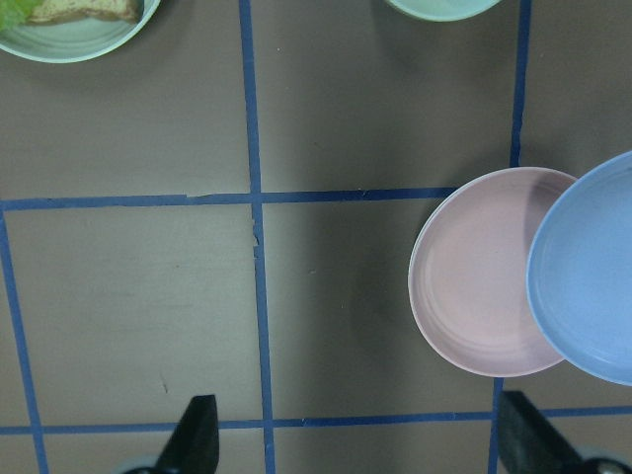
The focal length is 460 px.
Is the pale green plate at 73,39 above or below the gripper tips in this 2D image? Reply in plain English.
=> The pale green plate at 73,39 appears above the gripper tips in the 2D image.
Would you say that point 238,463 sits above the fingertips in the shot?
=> No.
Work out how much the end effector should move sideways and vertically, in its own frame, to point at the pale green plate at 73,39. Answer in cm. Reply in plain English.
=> In the gripper frame, pointing the fingers straight at the pale green plate at 73,39 calls for a shift of 22 cm to the left and 20 cm up.
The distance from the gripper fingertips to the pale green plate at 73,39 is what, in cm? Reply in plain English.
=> The distance from the fingertips to the pale green plate at 73,39 is 39 cm.
